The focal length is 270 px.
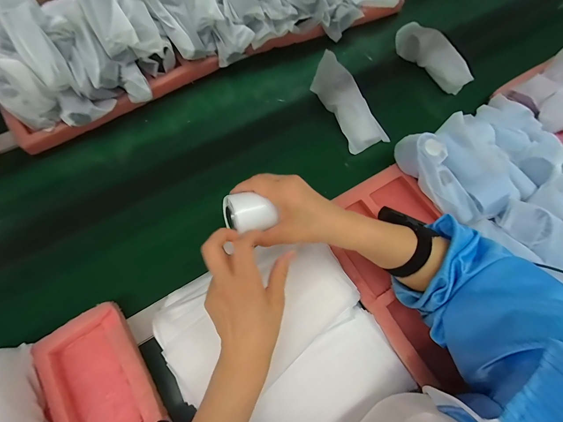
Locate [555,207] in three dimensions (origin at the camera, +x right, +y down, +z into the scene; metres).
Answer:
(0.420, -0.005, 0.414)

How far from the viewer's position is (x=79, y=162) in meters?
0.597

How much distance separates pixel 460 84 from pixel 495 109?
118mm

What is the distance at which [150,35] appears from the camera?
0.507 meters

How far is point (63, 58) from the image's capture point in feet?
1.534

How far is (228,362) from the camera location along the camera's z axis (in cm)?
26.8

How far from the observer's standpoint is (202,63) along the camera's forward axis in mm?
572

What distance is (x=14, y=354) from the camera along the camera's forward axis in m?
0.331

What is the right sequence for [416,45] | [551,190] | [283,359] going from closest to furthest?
[283,359] < [551,190] < [416,45]

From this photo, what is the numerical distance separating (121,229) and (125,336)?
0.676 ft

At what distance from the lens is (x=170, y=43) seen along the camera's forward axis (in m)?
0.547

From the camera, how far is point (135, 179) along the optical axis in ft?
2.108

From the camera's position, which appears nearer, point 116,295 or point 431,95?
point 116,295

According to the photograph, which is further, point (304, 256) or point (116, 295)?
point (116, 295)

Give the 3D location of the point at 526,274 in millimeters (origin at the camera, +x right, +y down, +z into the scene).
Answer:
(257, 67, 283)

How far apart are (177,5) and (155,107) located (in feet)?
0.667

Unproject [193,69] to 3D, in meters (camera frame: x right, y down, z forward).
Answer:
(-0.185, -0.298, 0.569)

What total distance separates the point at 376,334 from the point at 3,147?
29.61 inches

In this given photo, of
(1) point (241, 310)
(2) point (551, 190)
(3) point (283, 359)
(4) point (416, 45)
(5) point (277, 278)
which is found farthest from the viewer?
(4) point (416, 45)

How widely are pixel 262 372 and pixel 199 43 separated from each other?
59.7 cm

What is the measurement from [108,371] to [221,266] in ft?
0.780

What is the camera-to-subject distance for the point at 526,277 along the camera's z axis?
279 mm

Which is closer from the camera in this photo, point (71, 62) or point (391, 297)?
point (391, 297)
